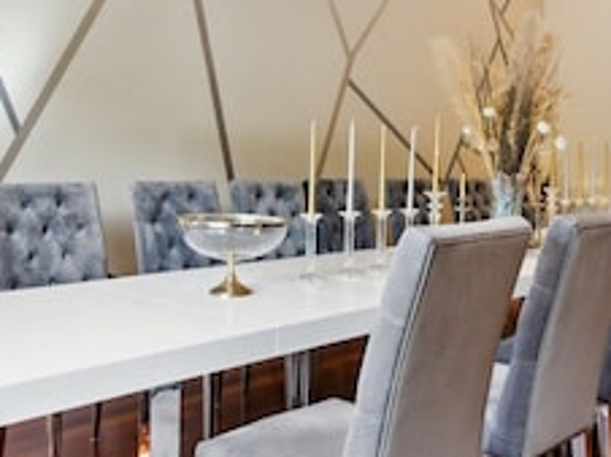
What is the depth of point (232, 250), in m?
2.125
